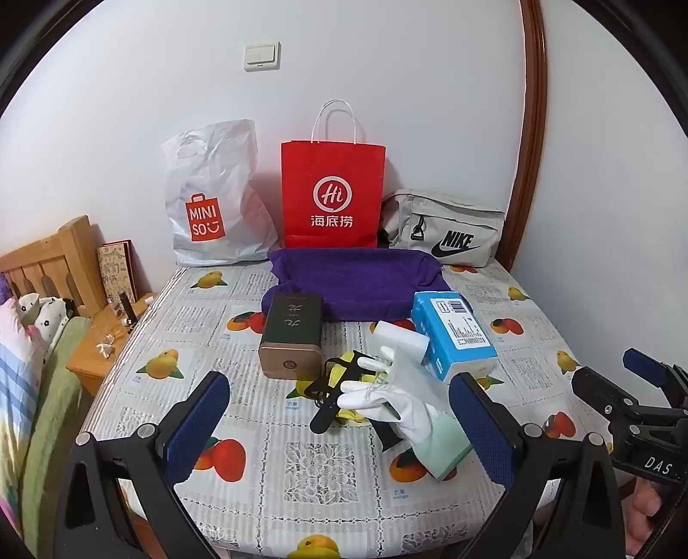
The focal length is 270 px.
What is the depth value of the white sponge block located at x=398, y=340? Reply in plain English.

From where the picture was taken, the white sponge block located at x=398, y=340 is about 36.1 cm away.

Order the dark tin box located at x=293, y=338 and the grey waist bag located at x=447, y=230 by distance to the camera: which is closest? Reply in plain English.

Between the dark tin box located at x=293, y=338 and the grey waist bag located at x=447, y=230, the one more in the foreground is the dark tin box.

What's the z-distance of the blue tissue pack located at x=452, y=336 from the camera? Reply in plain English.

Relative to the camera, the blue tissue pack located at x=452, y=336 sits at a depth of 35.7 cm.

how far away is the point at x=183, y=225 from the camera in this shot
Reply in plain English.

In this image, the depth of the point at x=183, y=225 is roughly 50.0 cm.

Distance of the spread purple towel located at x=353, y=286 from camera < 27 cm?

no

I'd like to know how much farther the red paper bag located at x=333, y=194 is than the black strap located at x=329, y=398 from where the camera is. Reply in plain English.

From the viewpoint, the red paper bag located at x=333, y=194 is farther than the black strap located at x=329, y=398 by approximately 26.1 cm.

Find the real distance, not the image one, between the spread purple towel located at x=353, y=286 and the black strap located at x=329, y=398. Reply in plain English.

The vector from the spread purple towel located at x=353, y=286 to the black strap located at x=329, y=398 has a length of 28.4 cm.

